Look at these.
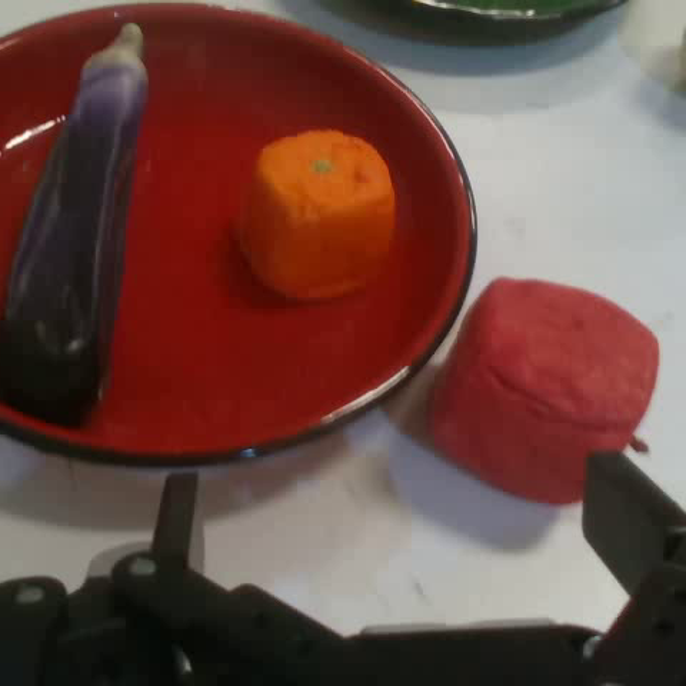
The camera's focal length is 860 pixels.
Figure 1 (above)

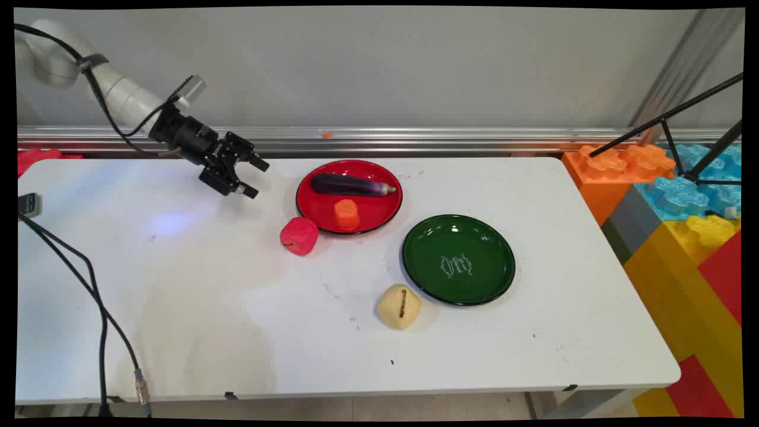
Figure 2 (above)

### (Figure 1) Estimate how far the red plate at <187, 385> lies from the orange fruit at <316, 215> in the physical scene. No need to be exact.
Approximately 8 cm.

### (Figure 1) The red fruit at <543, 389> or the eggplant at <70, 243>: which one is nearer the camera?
The red fruit is closer.

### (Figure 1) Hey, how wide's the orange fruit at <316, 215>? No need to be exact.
I'd put it at 6 cm.

